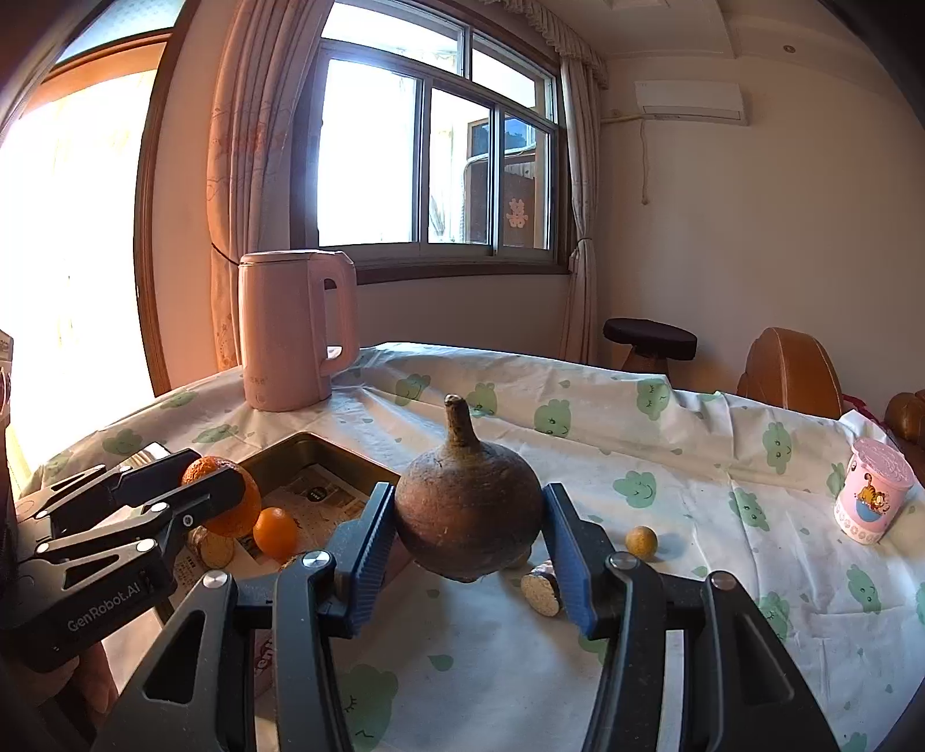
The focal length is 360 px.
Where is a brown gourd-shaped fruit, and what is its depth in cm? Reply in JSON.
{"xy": [470, 500], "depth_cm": 9.5}
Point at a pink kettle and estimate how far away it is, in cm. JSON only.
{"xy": [290, 369], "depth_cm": 43.5}
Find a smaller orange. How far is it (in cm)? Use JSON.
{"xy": [274, 531], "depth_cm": 20.9}
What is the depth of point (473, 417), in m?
0.41
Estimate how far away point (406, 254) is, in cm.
141.6
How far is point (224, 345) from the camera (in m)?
0.87
